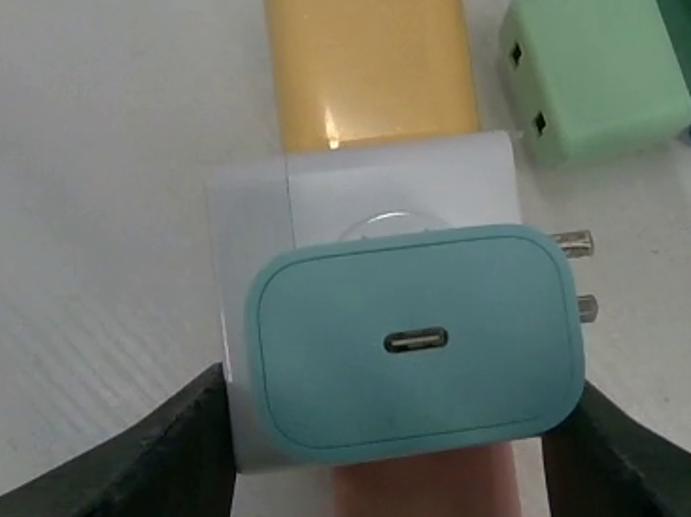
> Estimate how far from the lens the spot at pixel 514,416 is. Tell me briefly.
Along the camera's viewing axis, the spot at pixel 514,416 is 0.089 m out.
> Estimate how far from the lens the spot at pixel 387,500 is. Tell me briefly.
Along the camera's viewing axis, the spot at pixel 387,500 is 0.151 m out.
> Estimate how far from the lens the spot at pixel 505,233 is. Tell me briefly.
Along the camera's viewing axis, the spot at pixel 505,233 is 0.092 m out.
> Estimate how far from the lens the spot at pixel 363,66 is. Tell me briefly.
Along the camera's viewing axis, the spot at pixel 363,66 is 0.149 m out.
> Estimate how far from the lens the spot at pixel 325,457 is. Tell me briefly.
Along the camera's viewing axis, the spot at pixel 325,457 is 0.091 m out.
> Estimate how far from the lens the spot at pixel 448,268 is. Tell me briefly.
Along the camera's viewing axis, the spot at pixel 448,268 is 0.091 m out.
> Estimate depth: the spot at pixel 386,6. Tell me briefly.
The spot at pixel 386,6 appears at a camera distance of 0.150 m.
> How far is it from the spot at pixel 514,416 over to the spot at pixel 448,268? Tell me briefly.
Between the spot at pixel 514,416 and the spot at pixel 448,268, the distance is 0.020 m.
